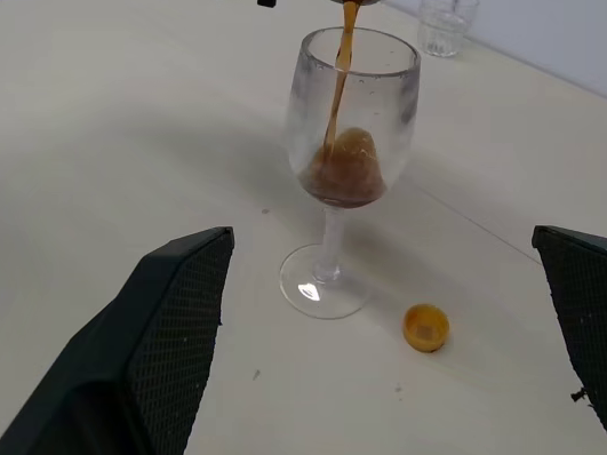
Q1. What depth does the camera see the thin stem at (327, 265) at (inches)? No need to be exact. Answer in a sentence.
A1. The distance from the camera to the thin stem at (327, 265) is 13 in.

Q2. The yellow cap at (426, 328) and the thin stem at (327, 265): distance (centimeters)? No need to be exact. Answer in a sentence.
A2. The thin stem at (327, 265) lies at a distance from the yellow cap at (426, 328) of about 8 cm.

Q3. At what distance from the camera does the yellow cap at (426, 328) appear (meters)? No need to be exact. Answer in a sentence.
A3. Measured from the camera, the yellow cap at (426, 328) is 0.30 m away.

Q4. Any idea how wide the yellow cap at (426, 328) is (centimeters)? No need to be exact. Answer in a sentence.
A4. The yellow cap at (426, 328) measures 3 cm across.

